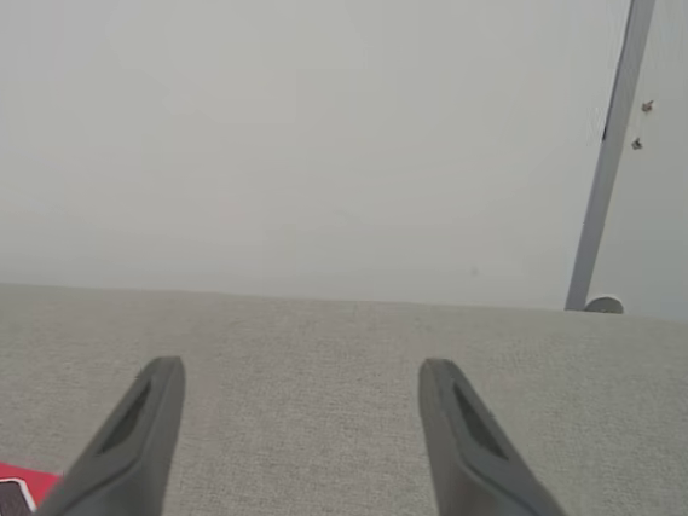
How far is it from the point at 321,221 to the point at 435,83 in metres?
0.186

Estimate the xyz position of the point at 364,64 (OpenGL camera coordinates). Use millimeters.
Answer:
(19, 186, -578)

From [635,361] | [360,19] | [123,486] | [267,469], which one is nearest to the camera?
[123,486]

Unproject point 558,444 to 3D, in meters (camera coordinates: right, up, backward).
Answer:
(0.118, -0.104, -0.338)

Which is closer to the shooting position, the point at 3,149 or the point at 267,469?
the point at 267,469

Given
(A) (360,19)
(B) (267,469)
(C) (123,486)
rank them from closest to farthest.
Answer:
(C) (123,486)
(B) (267,469)
(A) (360,19)

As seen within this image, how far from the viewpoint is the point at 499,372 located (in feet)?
1.300

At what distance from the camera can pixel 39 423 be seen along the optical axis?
1.103 ft

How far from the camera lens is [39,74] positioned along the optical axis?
1.989 feet

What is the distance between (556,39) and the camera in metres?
0.557

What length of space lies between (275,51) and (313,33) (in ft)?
0.136

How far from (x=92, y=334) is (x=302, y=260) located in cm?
29.6

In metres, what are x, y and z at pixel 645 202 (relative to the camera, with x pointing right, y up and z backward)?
(0.310, 0.057, -0.640)

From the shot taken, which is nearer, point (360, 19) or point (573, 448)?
point (573, 448)

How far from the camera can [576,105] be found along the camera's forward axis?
581 millimetres

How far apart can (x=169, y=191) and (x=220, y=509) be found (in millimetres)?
439

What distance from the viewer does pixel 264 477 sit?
1.006 ft

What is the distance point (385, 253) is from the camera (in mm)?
668

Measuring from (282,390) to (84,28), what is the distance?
0.441 m

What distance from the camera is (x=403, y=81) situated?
22.97 inches

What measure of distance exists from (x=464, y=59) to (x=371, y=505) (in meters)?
0.425

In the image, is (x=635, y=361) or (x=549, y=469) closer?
(x=549, y=469)

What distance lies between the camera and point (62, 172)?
65.5 centimetres
